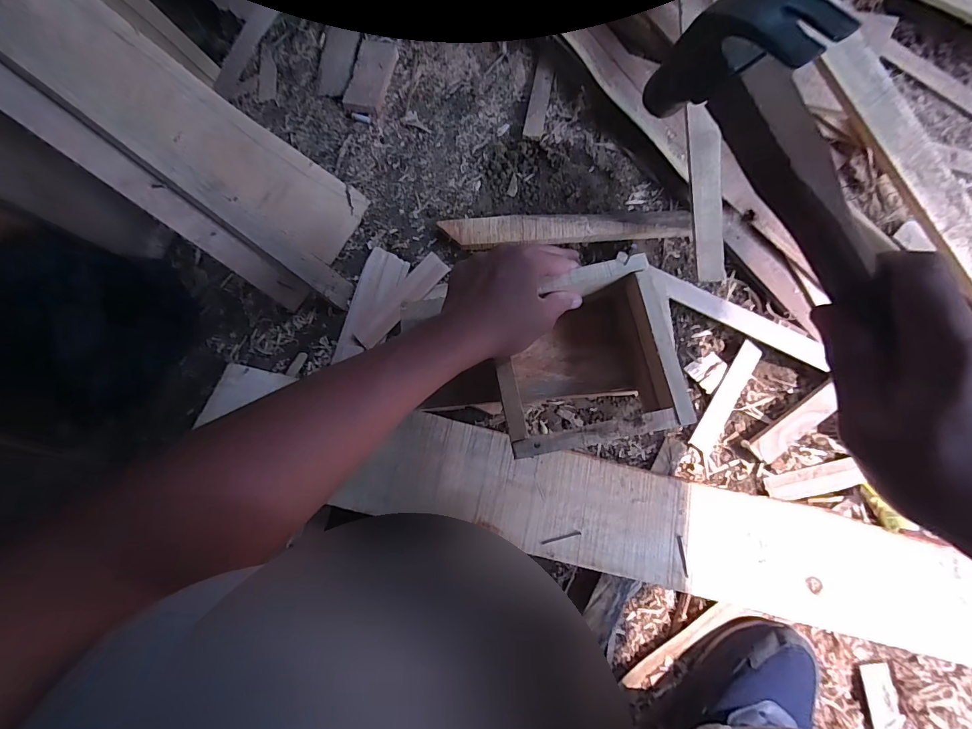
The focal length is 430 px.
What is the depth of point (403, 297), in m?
0.564
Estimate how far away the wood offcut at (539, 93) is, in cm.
60.2
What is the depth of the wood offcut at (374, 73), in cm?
63.0
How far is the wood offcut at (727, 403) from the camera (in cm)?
53.6
